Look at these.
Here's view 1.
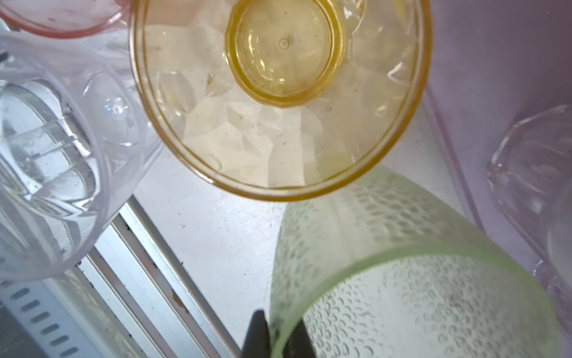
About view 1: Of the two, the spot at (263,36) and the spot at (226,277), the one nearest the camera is the spot at (263,36).
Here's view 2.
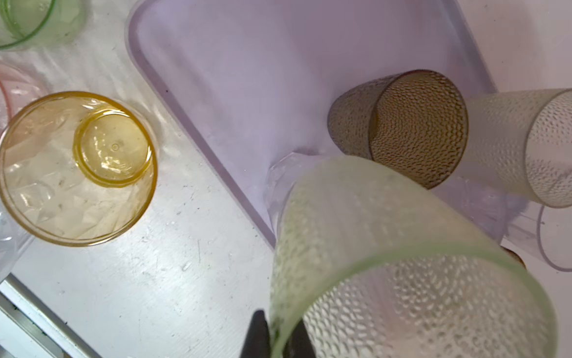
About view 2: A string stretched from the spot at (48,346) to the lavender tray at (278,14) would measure 33.0 cm.
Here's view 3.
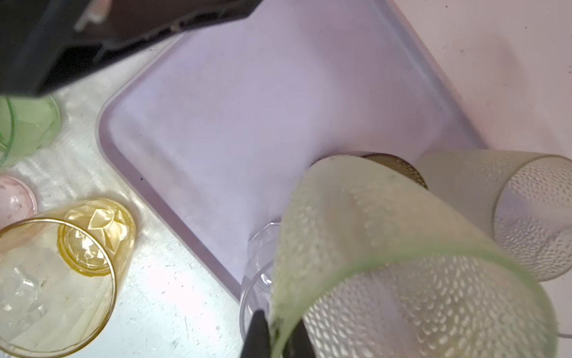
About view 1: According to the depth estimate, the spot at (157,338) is 25.0 cm from the camera.
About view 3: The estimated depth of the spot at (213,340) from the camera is 32.2 cm.
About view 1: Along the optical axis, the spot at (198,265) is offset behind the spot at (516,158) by 5.2 cm.
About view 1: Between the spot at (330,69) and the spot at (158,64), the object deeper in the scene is the spot at (330,69).
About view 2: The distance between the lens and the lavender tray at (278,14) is 27.1 cm.
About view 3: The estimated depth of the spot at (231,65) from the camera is 27.8 cm.
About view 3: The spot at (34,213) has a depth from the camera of 27.1 cm.
